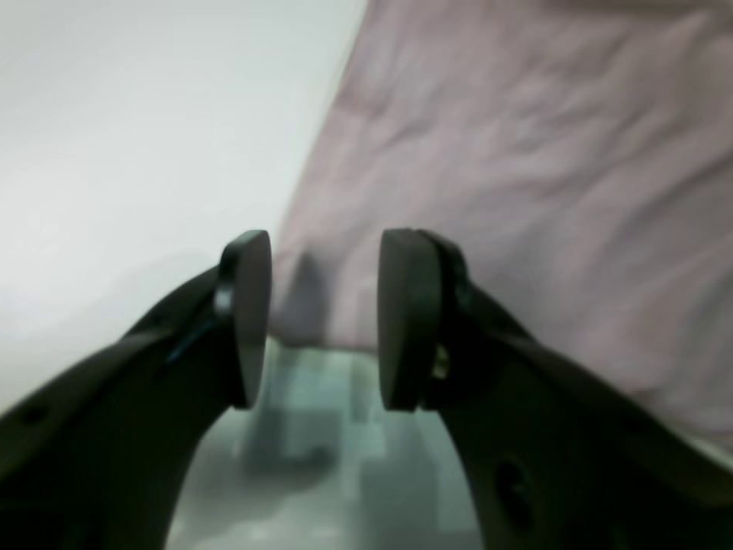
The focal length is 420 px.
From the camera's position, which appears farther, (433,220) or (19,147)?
(433,220)

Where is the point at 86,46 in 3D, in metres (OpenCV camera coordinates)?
(-0.093, -0.076, 0.132)

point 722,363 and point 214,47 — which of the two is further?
point 722,363

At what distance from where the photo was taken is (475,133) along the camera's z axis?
17.9 centimetres

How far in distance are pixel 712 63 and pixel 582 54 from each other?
0.245 feet

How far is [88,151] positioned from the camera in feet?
0.434

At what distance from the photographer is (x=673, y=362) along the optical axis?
7.75 inches

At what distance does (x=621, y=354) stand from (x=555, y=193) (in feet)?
0.259

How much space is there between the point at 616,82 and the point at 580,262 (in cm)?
8.6

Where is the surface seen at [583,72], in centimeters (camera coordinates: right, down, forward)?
(9.8, -9.2, 19.4)

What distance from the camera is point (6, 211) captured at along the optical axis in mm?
125

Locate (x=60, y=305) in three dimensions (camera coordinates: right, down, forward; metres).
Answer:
(-0.102, 0.010, 0.131)

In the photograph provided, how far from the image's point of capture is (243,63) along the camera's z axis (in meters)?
0.148

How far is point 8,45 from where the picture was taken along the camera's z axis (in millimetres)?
125

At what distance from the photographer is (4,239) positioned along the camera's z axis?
125 mm

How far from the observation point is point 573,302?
0.191 metres

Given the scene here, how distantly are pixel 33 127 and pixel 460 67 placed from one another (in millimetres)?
160

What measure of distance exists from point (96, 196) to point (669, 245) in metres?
0.243

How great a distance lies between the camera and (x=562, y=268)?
189 mm

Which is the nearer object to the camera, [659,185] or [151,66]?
[151,66]

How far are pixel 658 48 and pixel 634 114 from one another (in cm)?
3.8
